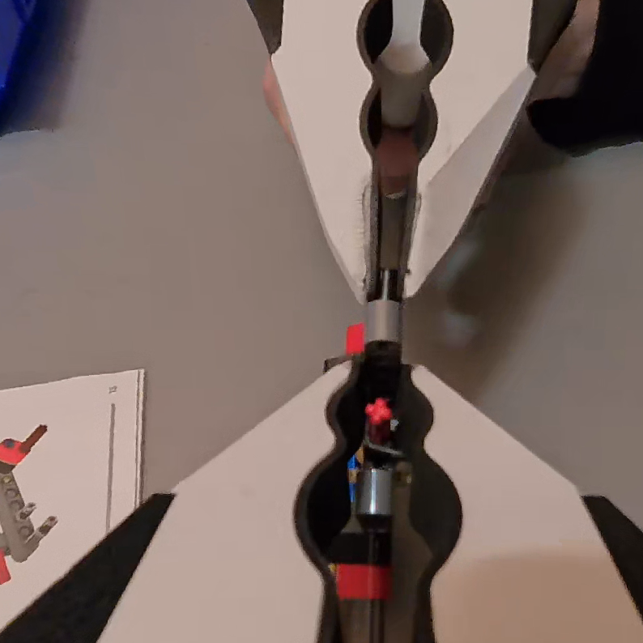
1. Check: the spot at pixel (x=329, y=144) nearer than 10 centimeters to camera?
no
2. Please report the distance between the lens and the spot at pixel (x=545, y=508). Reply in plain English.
From the lens, the spot at pixel (x=545, y=508) is about 9 centimeters away.
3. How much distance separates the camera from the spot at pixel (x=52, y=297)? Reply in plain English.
The distance between the camera and the spot at pixel (x=52, y=297) comes out to 27 centimeters.
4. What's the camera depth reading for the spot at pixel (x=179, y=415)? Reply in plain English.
The spot at pixel (x=179, y=415) sits 22 centimeters from the camera.
